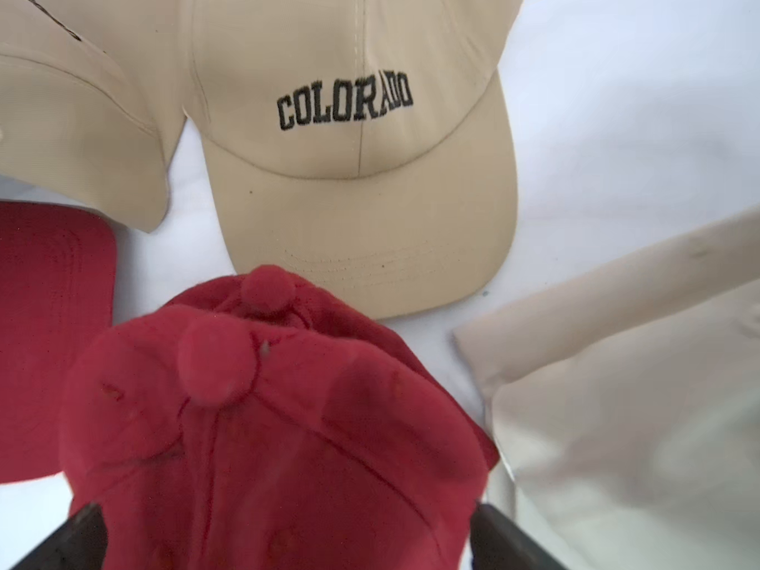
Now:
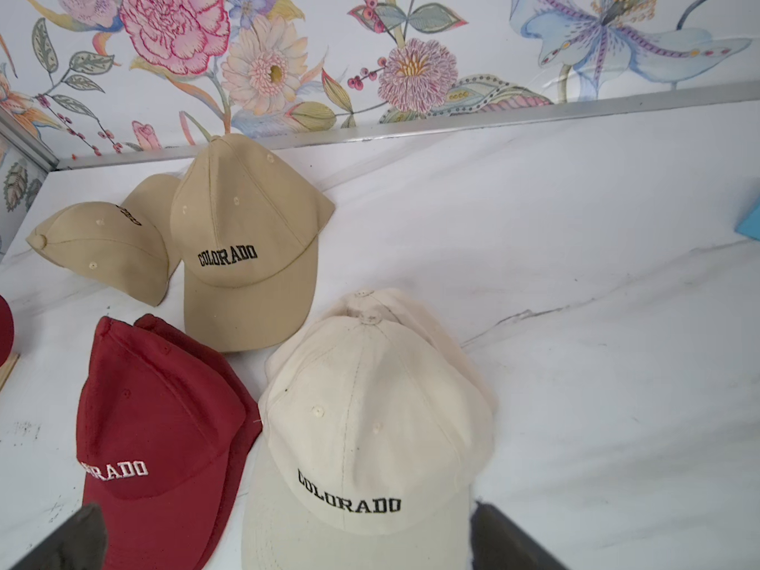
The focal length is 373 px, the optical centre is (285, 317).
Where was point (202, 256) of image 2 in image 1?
[293, 101]
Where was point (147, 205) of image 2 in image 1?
out of view
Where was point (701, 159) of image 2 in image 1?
out of view
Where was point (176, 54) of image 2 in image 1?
out of view
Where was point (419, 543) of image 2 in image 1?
out of view
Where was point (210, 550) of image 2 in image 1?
out of view
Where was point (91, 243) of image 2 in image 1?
out of view
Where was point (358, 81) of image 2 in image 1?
out of view
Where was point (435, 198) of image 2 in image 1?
out of view
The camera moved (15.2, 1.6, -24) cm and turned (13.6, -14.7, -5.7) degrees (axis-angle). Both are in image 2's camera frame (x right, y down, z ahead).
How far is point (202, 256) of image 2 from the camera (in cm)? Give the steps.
In image 1: (293, 101)
Lens distortion: small, but non-square pixels can throw off triangulation
Estimated depth ≈ 42.3 cm
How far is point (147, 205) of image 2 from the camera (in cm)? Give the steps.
In image 1: out of view, so can't triangulate
Estimated depth ≈ 54.2 cm
